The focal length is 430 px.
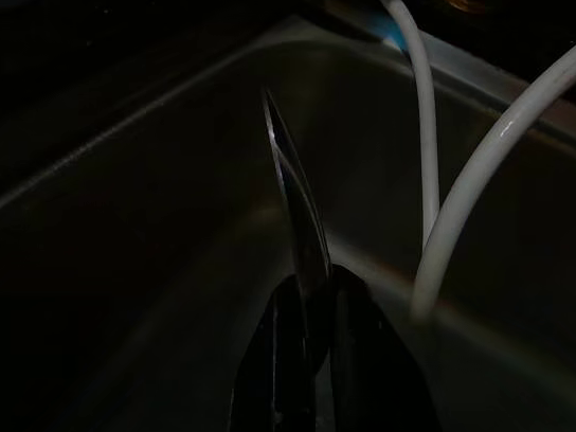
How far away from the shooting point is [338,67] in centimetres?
27.7

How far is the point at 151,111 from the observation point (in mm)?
201

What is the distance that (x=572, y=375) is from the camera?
33.7cm

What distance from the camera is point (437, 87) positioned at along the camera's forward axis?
26.2 centimetres

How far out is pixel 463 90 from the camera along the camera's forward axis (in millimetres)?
257

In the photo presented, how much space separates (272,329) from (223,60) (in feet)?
0.631

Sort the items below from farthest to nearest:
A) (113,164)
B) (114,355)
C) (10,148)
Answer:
(114,355)
(113,164)
(10,148)

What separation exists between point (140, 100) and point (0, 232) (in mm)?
83

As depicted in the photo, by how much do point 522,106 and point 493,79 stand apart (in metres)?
0.107

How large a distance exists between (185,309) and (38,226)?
17.2 centimetres

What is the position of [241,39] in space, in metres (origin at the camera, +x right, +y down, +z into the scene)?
(-0.027, -0.104, 0.250)

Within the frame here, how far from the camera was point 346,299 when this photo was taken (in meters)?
0.087

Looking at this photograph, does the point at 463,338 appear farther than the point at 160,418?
Yes

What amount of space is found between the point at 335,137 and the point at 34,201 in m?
0.199

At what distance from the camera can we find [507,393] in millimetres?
342

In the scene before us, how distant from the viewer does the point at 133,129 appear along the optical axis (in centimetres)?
19.5

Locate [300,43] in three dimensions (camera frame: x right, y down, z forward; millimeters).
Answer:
(7, -109, 268)

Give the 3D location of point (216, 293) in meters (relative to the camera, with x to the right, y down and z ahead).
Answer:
(-0.058, 0.063, 0.342)

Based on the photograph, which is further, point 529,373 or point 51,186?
point 529,373

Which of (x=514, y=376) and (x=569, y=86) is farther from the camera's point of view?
(x=514, y=376)

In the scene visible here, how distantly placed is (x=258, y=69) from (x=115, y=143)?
0.109 metres

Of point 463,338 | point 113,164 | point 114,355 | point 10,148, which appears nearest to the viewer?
point 10,148

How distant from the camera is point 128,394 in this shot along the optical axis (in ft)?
0.948
